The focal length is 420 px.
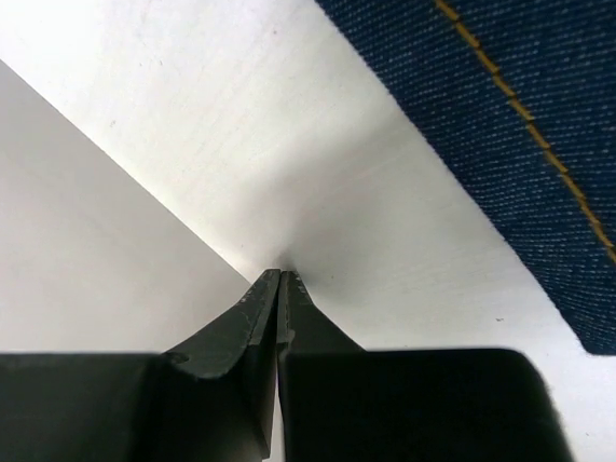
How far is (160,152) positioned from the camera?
0.14 metres

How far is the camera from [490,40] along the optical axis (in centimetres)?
6.9

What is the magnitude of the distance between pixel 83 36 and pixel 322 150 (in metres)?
0.08

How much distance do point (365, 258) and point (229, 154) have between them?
0.06 m

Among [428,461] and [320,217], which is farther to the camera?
[320,217]

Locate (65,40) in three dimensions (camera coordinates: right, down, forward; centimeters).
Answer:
(-8.0, -6.3, 12.7)

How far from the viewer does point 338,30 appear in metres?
0.08

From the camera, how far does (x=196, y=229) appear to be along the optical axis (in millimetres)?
175

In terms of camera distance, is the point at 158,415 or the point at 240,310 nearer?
the point at 158,415

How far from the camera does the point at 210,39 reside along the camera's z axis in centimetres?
10.0

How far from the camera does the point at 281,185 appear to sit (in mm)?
126

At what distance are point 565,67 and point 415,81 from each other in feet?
0.08

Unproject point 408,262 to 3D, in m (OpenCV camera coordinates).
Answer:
(0.030, 0.010, 0.122)

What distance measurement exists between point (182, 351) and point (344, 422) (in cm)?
4.8

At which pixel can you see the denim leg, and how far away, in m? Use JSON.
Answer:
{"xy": [528, 97], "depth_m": 0.072}

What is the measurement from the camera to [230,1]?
90 millimetres

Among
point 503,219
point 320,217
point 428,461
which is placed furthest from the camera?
point 320,217

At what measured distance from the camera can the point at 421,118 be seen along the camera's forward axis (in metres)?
0.08
